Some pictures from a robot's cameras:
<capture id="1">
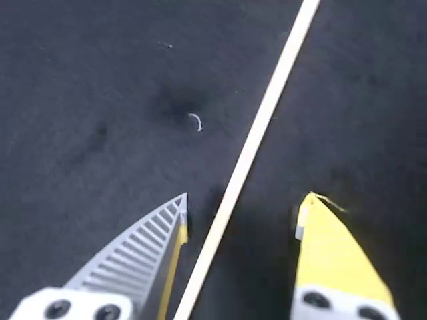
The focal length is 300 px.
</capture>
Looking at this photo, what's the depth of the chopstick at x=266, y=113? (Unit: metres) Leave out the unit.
0.148
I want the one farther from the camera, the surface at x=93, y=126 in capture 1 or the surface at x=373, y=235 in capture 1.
surface at x=93, y=126 in capture 1
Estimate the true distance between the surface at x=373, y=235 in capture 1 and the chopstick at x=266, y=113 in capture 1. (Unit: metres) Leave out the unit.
0.076
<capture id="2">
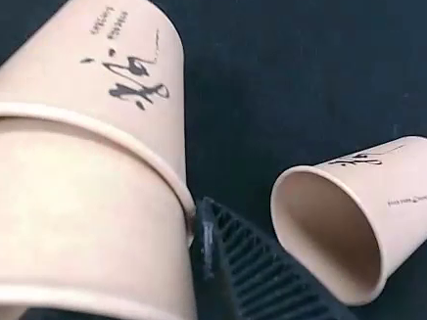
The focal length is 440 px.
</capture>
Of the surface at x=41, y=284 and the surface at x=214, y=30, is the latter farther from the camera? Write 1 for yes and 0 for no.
1
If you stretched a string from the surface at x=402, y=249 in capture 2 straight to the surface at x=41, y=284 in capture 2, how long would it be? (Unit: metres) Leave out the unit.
0.181
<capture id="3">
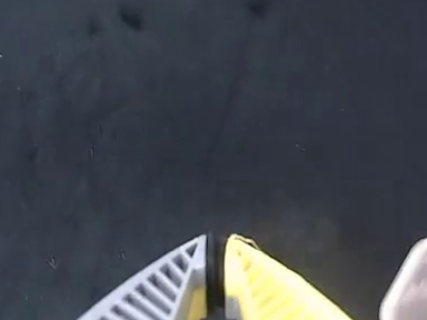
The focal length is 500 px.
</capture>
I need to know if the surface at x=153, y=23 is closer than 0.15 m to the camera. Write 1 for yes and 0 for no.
0
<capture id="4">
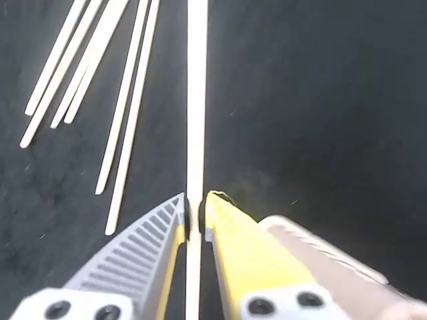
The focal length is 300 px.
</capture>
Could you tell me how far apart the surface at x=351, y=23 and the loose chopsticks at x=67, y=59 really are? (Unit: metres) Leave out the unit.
0.241
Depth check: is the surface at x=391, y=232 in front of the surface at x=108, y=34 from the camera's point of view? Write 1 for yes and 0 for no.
0
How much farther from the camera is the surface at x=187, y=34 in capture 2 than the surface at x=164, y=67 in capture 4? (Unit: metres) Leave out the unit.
0.039
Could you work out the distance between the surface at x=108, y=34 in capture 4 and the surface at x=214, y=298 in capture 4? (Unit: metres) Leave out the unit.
0.236
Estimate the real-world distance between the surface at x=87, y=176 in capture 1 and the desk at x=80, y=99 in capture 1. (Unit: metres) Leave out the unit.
0.043
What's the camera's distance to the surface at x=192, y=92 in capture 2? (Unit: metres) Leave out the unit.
0.281
